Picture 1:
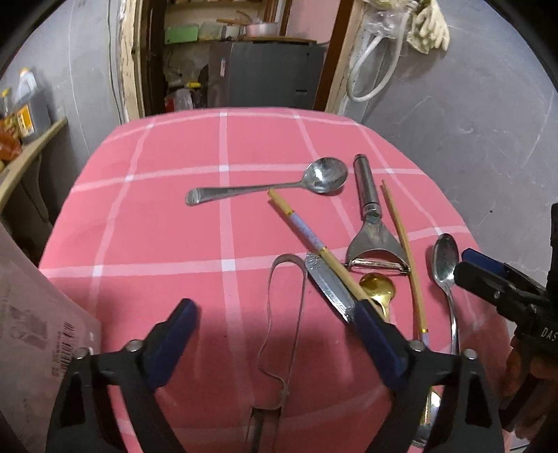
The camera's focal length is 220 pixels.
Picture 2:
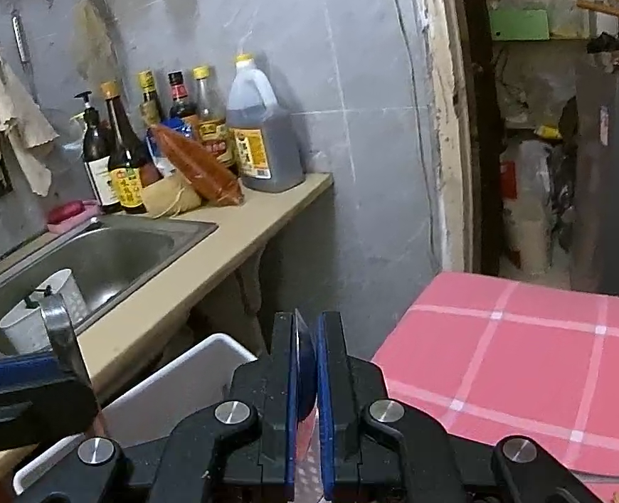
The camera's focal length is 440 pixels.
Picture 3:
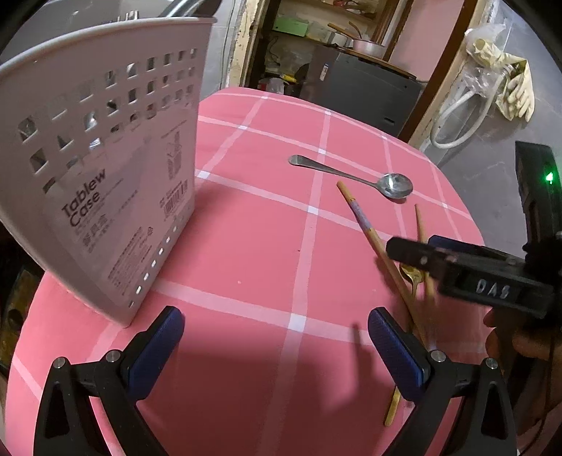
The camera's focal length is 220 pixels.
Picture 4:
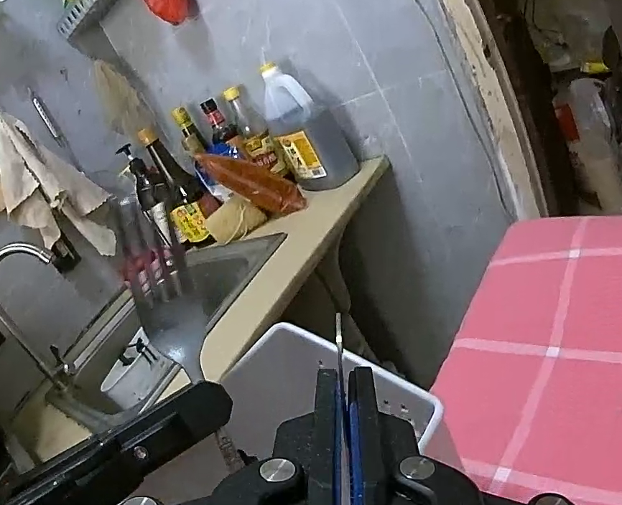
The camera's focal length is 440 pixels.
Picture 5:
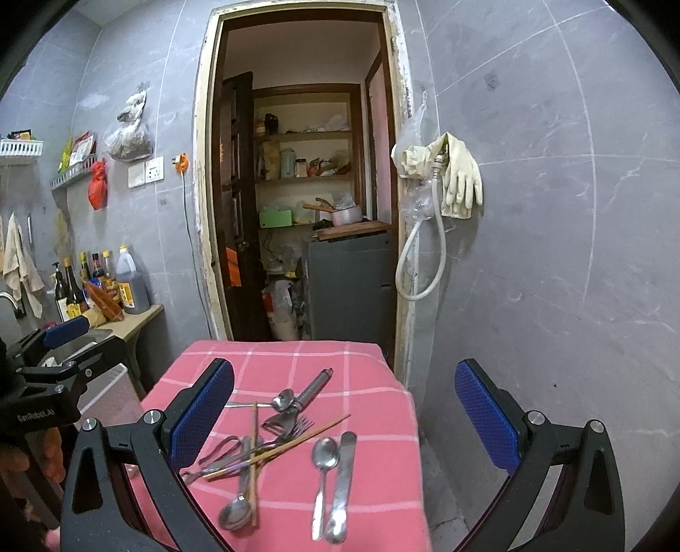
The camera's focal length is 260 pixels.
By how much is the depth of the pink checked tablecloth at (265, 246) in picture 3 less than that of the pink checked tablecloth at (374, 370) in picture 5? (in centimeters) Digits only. 30.9
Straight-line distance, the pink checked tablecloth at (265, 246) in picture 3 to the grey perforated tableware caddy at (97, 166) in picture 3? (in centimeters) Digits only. 12.0
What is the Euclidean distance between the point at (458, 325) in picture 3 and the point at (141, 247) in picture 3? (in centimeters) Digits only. 25.3
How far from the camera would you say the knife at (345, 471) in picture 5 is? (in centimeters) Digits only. 26.2
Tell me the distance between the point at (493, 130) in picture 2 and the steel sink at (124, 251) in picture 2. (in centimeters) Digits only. 127.9
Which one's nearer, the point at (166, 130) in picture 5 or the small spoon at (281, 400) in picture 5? small spoon at (281, 400) in picture 5
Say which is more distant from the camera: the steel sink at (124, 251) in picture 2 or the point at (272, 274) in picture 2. point at (272, 274) in picture 2
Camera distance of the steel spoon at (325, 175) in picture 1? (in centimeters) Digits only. 19.8
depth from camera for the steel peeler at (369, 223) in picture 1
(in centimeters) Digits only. 17.1
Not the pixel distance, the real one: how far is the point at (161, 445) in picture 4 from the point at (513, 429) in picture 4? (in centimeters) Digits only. 23.7
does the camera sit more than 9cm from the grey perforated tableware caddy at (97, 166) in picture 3 no
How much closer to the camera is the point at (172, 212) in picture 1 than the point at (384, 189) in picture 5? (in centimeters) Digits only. 149.2
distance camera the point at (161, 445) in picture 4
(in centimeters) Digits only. 13.4
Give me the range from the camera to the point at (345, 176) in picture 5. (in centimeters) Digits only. 206.4
